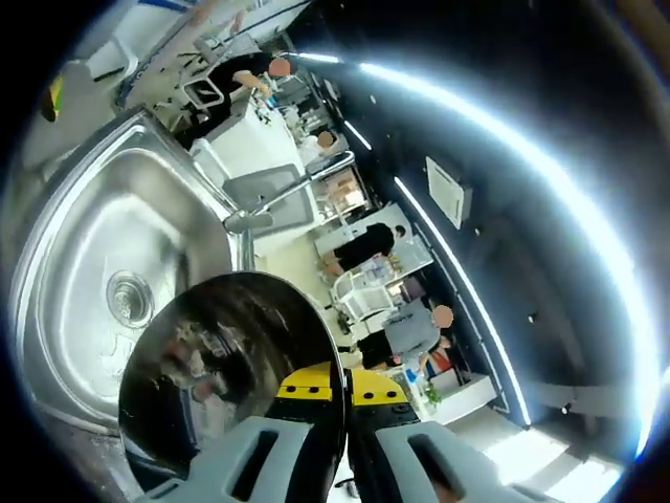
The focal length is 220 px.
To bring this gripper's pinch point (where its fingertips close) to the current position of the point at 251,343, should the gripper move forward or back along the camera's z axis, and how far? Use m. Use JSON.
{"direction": "forward", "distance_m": 0.035}

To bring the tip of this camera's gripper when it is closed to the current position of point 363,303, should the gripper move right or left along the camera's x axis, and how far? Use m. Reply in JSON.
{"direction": "right", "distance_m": 0.206}

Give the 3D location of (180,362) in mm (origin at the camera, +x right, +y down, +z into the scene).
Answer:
(-148, 94, 141)

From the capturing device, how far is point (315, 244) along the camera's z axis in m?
4.491

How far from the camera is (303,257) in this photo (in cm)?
349.3

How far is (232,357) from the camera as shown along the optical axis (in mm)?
160

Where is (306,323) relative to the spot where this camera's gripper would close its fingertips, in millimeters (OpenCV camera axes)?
(-38, -12, 13)

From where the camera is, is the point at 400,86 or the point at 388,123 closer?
the point at 400,86

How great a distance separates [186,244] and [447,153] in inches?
131.72

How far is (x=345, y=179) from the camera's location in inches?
206.40

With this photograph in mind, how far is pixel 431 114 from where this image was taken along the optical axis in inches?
99.20

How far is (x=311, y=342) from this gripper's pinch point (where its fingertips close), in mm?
37

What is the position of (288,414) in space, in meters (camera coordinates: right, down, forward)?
(-0.021, 0.057, 0.063)

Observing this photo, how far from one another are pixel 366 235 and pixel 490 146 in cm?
241.6

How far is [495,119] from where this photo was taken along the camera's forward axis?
1517 mm

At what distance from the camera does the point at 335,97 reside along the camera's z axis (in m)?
4.853

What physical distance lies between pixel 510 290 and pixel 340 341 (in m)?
2.823

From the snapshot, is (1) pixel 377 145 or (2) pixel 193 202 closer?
(2) pixel 193 202

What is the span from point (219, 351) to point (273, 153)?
1.445 meters

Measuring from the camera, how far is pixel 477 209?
279.2cm

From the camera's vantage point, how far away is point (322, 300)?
3370mm

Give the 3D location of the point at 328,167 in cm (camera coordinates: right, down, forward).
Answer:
(-2.7, -13.9, 32.0)

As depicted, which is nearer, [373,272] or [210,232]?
[210,232]

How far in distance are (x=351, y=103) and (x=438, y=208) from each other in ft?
11.102

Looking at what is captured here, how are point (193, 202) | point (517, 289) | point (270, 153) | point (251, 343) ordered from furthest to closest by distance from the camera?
point (517, 289), point (270, 153), point (193, 202), point (251, 343)

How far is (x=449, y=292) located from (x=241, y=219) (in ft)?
16.933

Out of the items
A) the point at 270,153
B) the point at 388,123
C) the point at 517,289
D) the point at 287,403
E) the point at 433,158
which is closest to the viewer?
the point at 287,403
